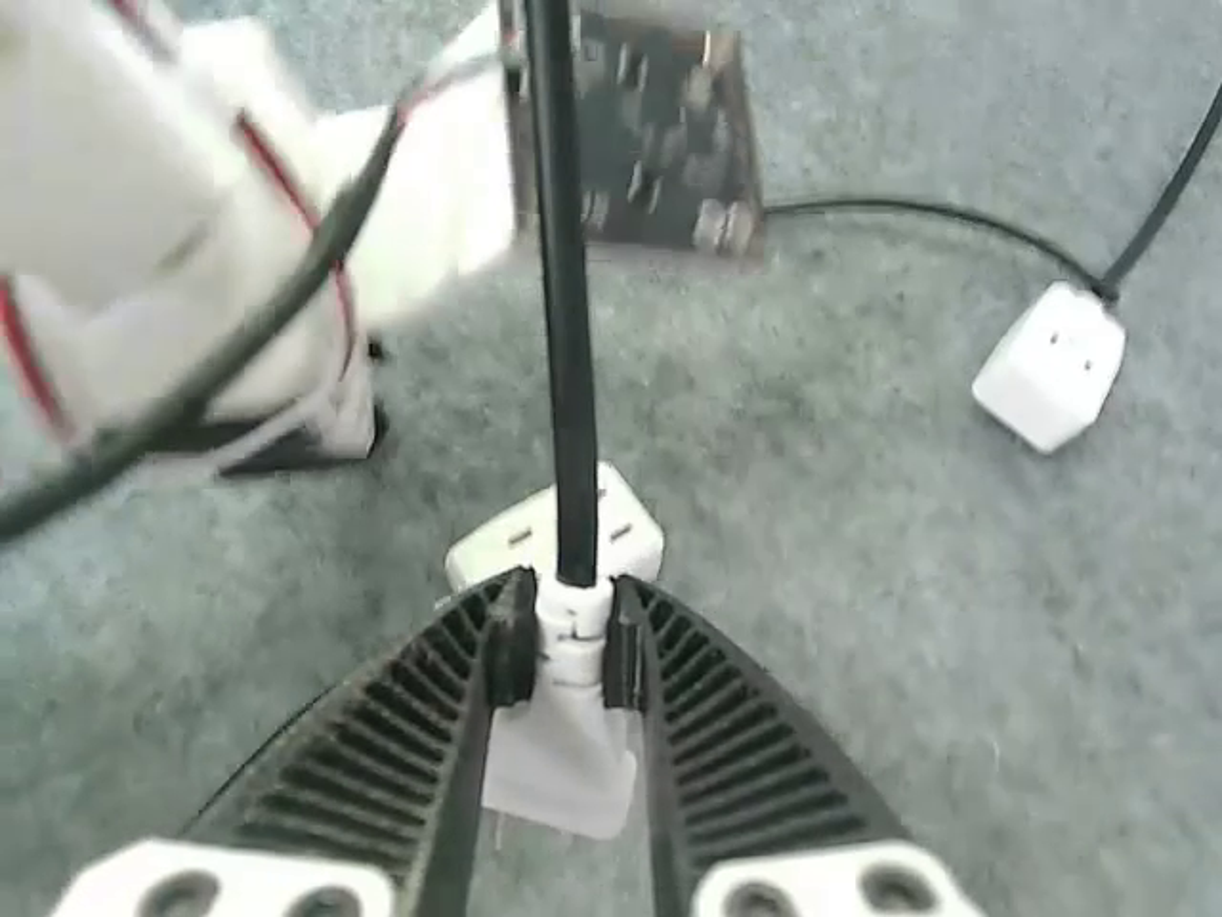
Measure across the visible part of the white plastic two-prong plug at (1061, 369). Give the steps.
True span ≈ 3.2 cm
Edges: (1010, 330), (1104, 402)
Apparent span = √((1104 - 1010)² + (402 - 330)²) = 118 px
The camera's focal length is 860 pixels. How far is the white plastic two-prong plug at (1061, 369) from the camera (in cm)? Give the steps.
Depth = focal length · true span / apparent span = 860 · 3.2 / 118 = 23.3 cm
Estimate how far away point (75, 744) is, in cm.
20.2
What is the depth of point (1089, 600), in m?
0.25
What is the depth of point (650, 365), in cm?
25.5
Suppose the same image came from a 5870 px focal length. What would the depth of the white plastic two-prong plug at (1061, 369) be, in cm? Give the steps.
Depth = focal length · true span / apparent span = 5870 · 3.2 / 118 = 159.2 cm
